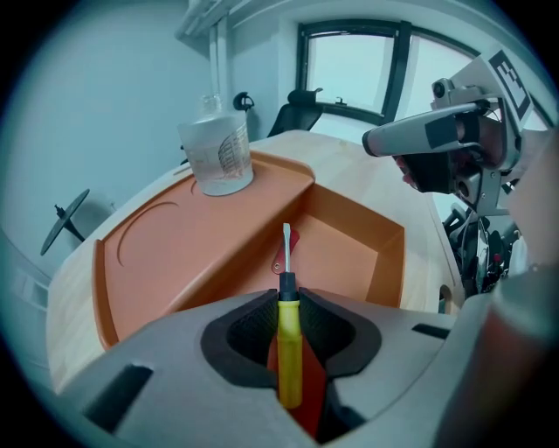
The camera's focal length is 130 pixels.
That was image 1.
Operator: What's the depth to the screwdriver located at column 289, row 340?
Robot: 84 millimeters.
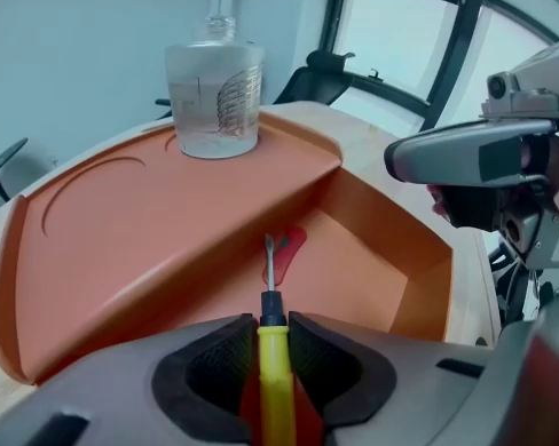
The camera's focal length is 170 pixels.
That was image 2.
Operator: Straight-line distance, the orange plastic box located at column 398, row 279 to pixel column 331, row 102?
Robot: 969 millimeters.
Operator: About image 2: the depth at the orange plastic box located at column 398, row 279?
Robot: 146 millimeters.
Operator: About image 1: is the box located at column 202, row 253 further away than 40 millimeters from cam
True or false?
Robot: True.
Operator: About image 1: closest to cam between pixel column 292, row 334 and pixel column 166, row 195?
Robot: Pixel column 292, row 334.
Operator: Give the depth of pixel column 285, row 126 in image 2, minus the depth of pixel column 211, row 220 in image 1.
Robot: 53 millimeters.
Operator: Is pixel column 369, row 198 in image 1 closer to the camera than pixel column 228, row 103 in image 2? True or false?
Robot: False.
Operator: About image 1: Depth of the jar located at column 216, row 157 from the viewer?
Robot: 98 millimeters.
